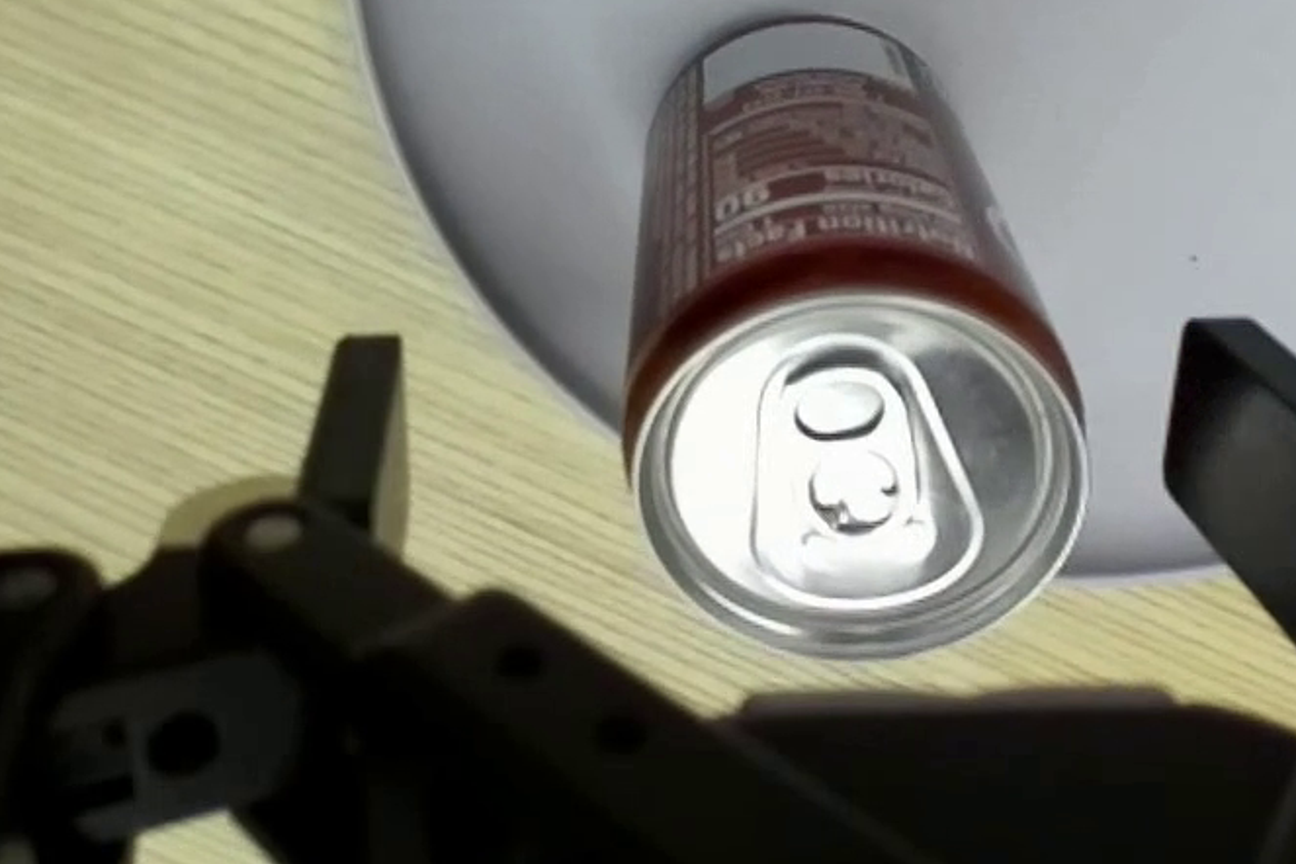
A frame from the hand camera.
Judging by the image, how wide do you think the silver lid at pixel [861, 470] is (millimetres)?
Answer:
54 millimetres
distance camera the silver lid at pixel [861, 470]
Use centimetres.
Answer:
17.2 centimetres
